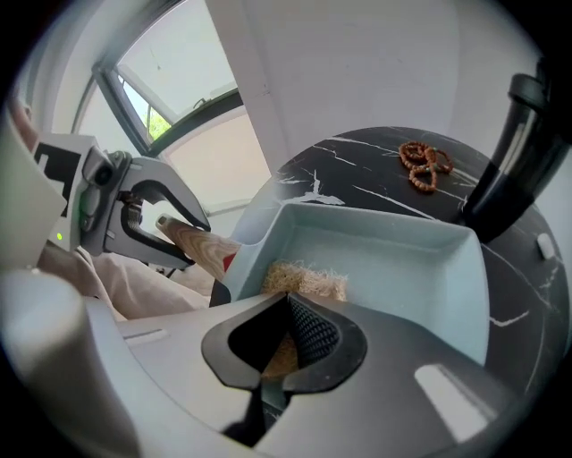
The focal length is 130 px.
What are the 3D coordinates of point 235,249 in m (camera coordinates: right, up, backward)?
(-0.048, -0.021, -0.122)

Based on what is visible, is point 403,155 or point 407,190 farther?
point 403,155

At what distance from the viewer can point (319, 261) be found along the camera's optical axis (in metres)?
0.130

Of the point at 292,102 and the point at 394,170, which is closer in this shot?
the point at 394,170

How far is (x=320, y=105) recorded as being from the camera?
0.415m

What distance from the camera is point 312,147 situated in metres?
0.294

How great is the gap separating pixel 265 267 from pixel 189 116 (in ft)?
3.530

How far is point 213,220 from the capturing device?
1.316 m

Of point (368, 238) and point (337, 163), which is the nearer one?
point (368, 238)

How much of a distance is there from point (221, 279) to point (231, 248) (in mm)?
30

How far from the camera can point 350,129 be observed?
18.87 inches

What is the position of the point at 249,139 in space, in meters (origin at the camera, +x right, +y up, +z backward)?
(-0.247, 0.599, -0.807)

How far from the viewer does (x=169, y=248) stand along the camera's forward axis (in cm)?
10.5

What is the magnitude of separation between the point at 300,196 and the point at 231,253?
0.421ft

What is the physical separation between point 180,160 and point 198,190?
1.100ft

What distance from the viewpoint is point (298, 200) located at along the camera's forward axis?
0.194 metres

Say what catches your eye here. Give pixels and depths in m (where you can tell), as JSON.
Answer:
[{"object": "black bottle", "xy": [514, 151]}, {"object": "pale blue square pan", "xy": [402, 268], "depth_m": 0.100}]

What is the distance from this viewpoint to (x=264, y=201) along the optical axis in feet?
0.705
